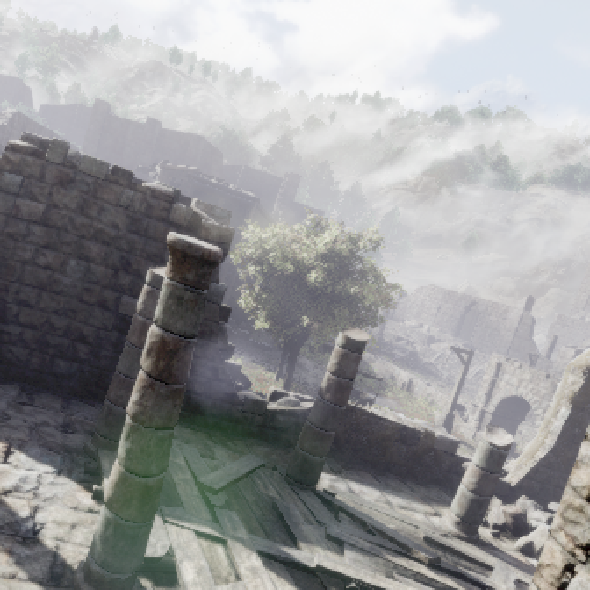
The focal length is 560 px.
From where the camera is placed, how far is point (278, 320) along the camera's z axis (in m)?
25.0

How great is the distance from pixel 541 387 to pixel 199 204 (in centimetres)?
2078

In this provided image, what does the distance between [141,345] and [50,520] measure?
2952mm

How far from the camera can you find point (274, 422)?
1296 centimetres

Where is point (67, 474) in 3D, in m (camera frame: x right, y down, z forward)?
(-3.46, 2.72, 8.23)

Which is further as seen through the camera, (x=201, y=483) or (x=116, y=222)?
(x=116, y=222)

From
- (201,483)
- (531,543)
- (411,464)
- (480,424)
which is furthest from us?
(480,424)

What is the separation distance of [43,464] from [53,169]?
18.7 feet

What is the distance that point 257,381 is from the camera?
2677 centimetres

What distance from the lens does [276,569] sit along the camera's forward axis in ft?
24.4

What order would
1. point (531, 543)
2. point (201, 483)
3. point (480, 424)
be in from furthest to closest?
point (480, 424) > point (531, 543) > point (201, 483)

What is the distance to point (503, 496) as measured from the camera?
14829 mm

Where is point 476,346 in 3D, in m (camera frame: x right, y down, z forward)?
(17.23, 5.01, 56.00)

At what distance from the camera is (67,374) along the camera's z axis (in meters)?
11.3

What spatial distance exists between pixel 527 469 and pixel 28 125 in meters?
34.6

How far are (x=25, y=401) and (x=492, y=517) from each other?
1010cm

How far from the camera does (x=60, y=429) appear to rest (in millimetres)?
9645

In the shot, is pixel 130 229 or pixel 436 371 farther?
pixel 436 371

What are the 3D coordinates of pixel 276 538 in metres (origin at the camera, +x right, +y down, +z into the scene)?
(-0.32, 3.58, 8.30)

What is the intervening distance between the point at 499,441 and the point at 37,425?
28.7 ft

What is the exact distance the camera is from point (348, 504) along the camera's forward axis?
413 inches

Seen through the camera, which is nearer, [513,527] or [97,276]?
[97,276]

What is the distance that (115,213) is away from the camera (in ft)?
36.6
